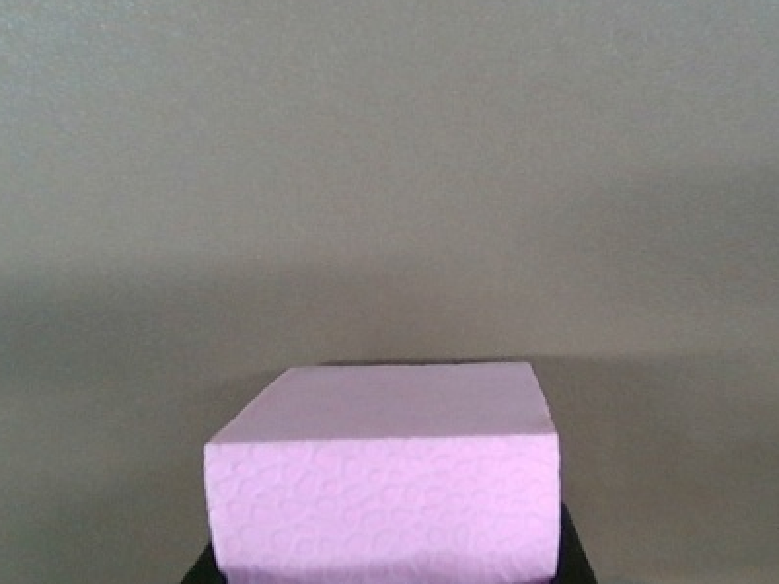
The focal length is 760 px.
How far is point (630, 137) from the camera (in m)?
0.178
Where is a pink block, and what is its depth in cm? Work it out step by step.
Position in the image: (382, 497)
Endpoints: (215, 542), (557, 542)
Apparent size = 557 - 215 = 342 px
Physical size: about 5.7 cm
Depth = focal length * physical size / apparent size = 760 * 5.7 / 342 = 12.7 cm
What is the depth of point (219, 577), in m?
0.127
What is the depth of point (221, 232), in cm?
17.8
